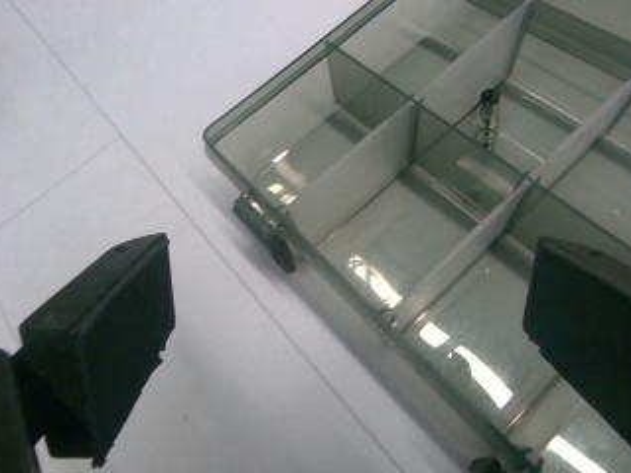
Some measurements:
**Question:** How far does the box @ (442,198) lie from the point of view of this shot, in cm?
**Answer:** 17.8 cm

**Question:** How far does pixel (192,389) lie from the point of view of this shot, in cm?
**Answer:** 16.4 cm

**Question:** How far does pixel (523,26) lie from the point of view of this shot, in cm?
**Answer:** 17.2 cm

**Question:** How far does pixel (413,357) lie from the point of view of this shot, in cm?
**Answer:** 14.0 cm

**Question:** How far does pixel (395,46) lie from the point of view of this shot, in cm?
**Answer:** 21.8 cm

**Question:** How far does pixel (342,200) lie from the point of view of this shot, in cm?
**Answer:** 16.5 cm

